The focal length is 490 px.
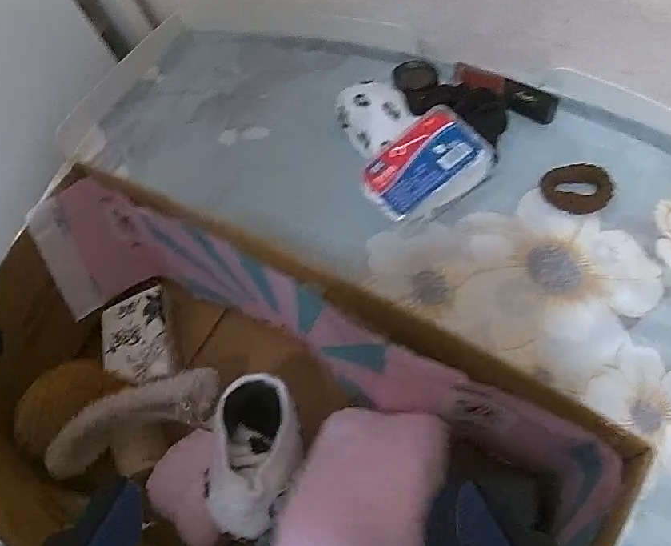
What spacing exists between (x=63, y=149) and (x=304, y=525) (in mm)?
383

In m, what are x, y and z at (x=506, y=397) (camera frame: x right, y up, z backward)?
(0.059, -0.041, -0.157)

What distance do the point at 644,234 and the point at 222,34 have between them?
0.41 metres

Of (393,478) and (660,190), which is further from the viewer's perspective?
(660,190)

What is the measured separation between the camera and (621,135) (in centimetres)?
30.0

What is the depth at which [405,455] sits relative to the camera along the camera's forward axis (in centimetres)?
18.7

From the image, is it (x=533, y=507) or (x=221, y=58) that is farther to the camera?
(x=221, y=58)

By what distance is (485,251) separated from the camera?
0.28m

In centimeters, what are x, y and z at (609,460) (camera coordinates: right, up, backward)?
(9.4, -5.9, -13.9)

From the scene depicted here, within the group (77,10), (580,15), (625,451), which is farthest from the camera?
(77,10)

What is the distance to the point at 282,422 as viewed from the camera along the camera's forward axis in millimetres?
199

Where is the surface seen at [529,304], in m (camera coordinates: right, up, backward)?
(0.108, -0.015, -0.257)

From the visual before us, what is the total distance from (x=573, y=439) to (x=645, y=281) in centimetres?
14.9

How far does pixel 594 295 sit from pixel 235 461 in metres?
0.21

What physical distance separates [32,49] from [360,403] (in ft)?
1.47

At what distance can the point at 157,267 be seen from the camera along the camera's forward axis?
297 millimetres

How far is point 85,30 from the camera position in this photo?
415mm

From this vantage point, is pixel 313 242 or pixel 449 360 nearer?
pixel 449 360

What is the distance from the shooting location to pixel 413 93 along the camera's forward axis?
321mm

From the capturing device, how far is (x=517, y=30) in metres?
0.30

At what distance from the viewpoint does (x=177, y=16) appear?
1.435 feet

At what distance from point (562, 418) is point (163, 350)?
209 mm

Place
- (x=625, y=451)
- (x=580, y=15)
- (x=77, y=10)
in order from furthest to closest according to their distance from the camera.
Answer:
1. (x=77, y=10)
2. (x=580, y=15)
3. (x=625, y=451)
